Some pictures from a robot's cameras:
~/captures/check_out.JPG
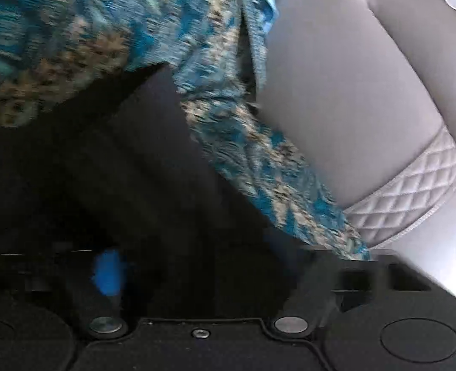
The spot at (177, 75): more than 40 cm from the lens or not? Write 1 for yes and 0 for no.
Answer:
0
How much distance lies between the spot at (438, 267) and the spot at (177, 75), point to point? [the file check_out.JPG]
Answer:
51.8 cm
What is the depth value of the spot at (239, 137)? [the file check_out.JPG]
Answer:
33.0 cm
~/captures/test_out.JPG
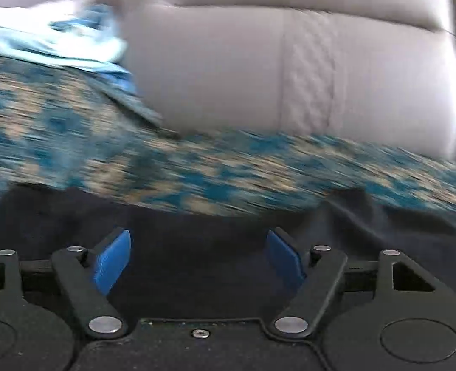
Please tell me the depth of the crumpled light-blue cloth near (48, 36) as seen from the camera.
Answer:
43.6 cm
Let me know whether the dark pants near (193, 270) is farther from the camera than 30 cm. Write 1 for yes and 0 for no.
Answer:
0
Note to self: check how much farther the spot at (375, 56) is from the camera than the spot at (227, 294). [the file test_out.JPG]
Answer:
26.2 cm
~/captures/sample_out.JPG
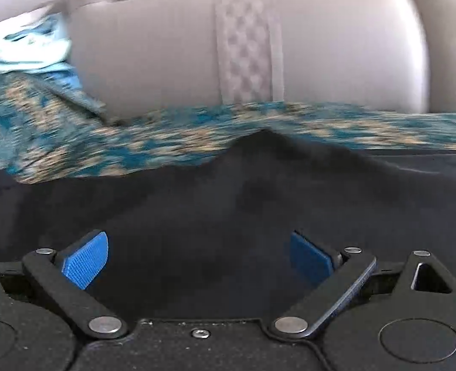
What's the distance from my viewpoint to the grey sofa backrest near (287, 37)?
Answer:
45.9 cm
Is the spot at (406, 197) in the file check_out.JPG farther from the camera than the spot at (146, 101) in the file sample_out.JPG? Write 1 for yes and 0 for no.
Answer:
0
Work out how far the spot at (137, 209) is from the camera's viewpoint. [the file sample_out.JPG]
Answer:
21.7 cm
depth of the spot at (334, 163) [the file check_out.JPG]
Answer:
43.1 cm
